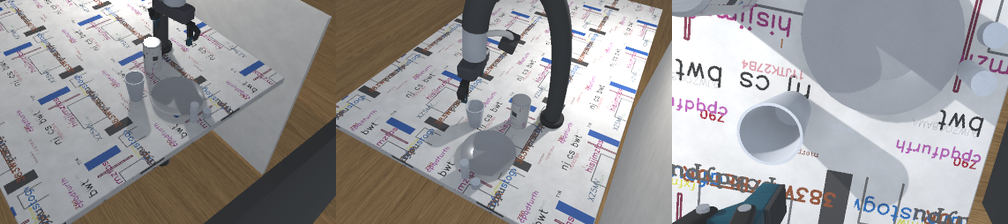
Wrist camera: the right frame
[request] Horizontal and vertical move so the jaws point at the cylinder @ (976, 77)? A rough figure will do. Say it as you would aloud.
[reply] Right by three inches, up by one inch.
[request] Can you see if the cup is left of the fingertips?
[reply] Yes.
[request] Depth of the cylinder @ (976, 77) from the viewer? A rough figure will do. Say it as you would aloud.
[reply] Fourteen inches.
[request] How far in front of the end effector tip, along its axis, is the cup? A rough figure will do. Say it as you would aloud.
[reply] Ten inches.
